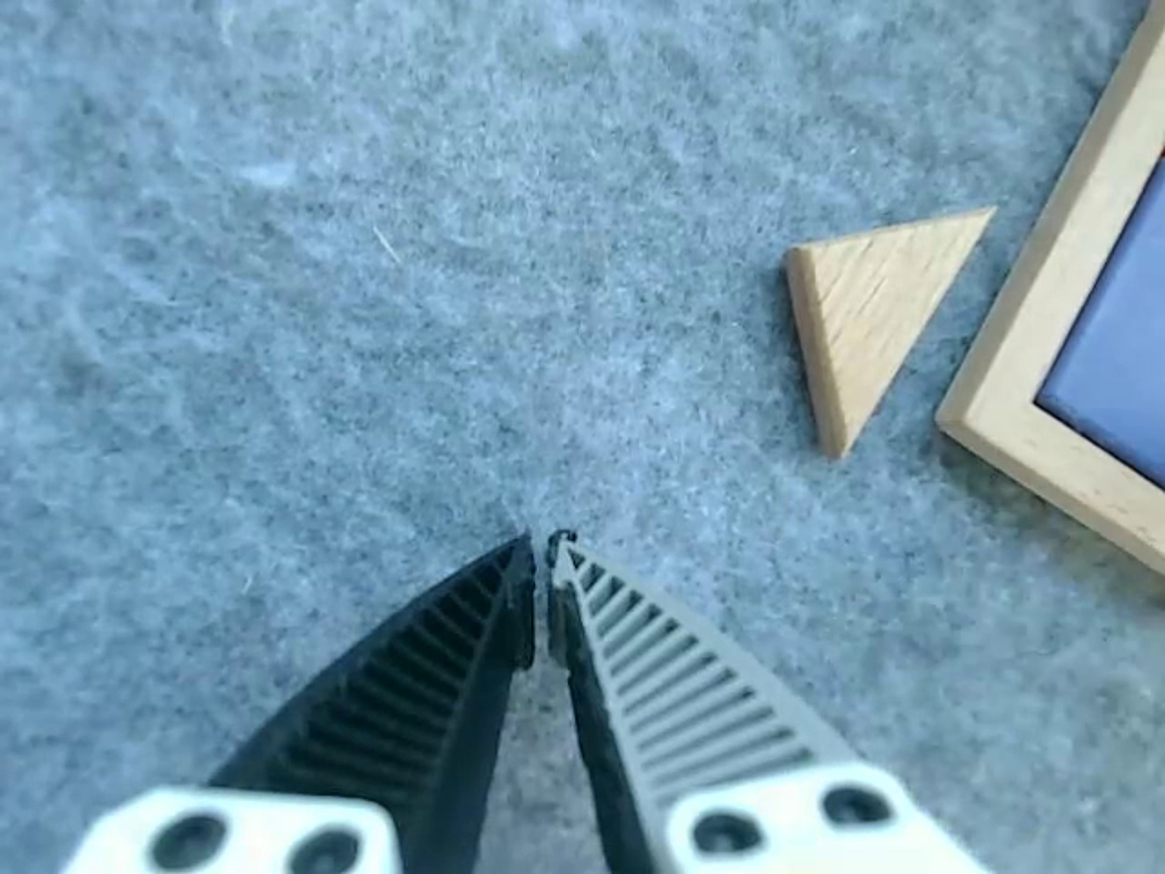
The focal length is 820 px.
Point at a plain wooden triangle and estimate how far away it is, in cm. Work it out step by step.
Pixel: (874, 310)
Opposite edges: (787, 256), (917, 336)
Apparent size = √((917 − 787)² + (336 − 256)²) = 153 px
Actual size ≈ 2.4 cm
Depth = focal length × actual size / apparent size = 820 × 2.4 / 153 = 12.9 cm
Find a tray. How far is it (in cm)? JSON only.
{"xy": [1054, 390], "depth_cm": 13.3}
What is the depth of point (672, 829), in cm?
6.9
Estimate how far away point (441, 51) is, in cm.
12.6
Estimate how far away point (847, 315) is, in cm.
12.8
